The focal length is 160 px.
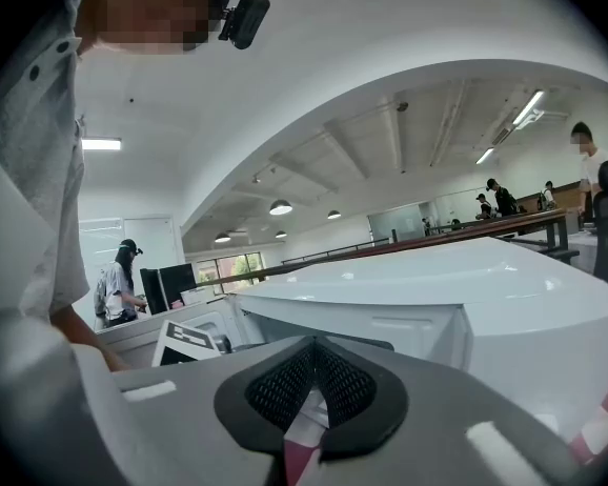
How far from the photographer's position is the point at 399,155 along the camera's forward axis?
4.02 m

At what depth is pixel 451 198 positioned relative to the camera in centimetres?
393.8

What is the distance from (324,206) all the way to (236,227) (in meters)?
3.41

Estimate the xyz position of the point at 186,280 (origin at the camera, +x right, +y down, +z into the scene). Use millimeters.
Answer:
(-1240, 374, 1454)

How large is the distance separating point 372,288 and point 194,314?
29.6 cm

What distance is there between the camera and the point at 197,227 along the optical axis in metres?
5.02

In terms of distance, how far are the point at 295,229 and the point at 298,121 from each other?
5.12 meters

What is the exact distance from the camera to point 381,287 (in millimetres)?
122

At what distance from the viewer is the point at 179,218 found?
269.9 cm

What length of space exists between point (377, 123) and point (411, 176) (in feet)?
8.68

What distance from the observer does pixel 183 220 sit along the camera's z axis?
2.71 metres

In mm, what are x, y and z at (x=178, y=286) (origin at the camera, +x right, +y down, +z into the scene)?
(-1290, 424, 1370)

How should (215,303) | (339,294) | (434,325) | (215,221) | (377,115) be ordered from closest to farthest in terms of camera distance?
(434,325) → (339,294) → (215,303) → (377,115) → (215,221)

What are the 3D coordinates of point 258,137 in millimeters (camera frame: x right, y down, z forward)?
(-464, -1051, 1416)

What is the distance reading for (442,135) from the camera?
2.79 m

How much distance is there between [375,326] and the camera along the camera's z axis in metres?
0.10

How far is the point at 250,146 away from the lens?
147.8 centimetres

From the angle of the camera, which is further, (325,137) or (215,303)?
(325,137)

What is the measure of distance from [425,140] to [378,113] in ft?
6.39

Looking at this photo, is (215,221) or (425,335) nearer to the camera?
(425,335)

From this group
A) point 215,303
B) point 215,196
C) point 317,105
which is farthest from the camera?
point 215,196

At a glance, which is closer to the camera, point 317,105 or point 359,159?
point 317,105

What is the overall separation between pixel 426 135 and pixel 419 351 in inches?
207.28
